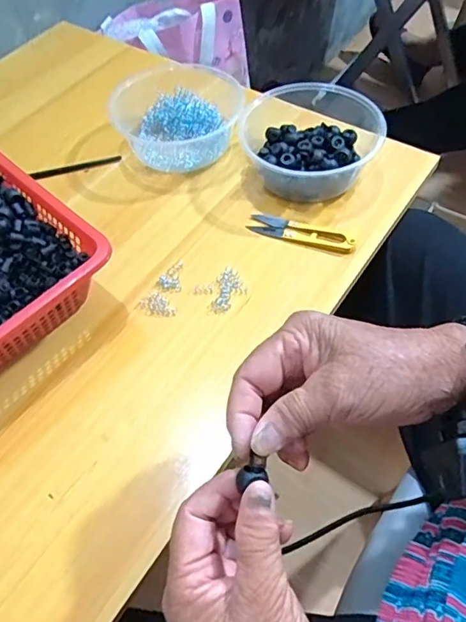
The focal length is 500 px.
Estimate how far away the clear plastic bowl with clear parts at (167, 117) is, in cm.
56.7
